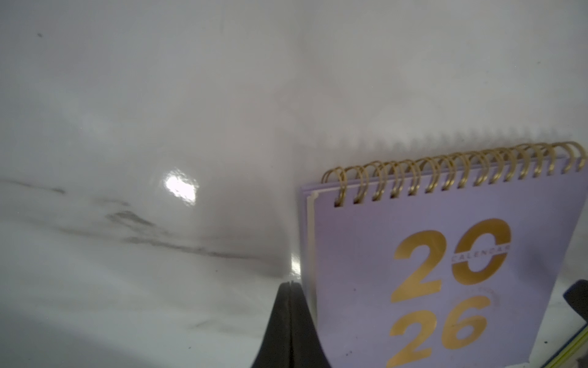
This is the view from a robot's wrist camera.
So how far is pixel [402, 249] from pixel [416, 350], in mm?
63 mm or so.
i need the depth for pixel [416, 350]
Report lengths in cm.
Somewhere near 11.3 cm.
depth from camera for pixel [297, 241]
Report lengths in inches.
Roughly 3.9 in from the viewpoint.
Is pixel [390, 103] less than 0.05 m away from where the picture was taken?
no
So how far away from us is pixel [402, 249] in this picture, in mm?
It's about 96 mm away.
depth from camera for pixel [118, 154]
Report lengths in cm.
About 7.8 cm.
